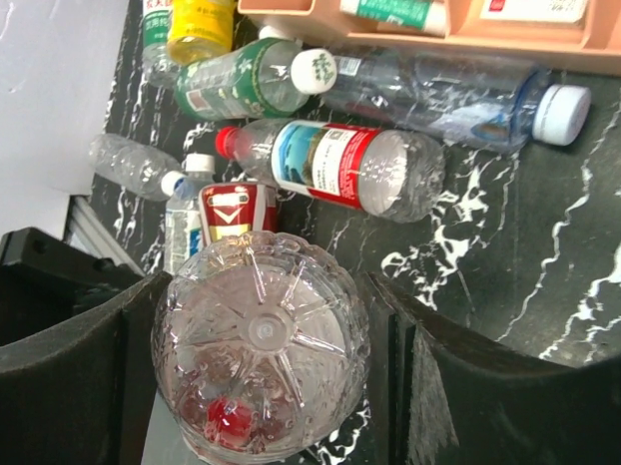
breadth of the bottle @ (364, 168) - 2 inches
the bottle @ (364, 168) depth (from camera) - 12 inches
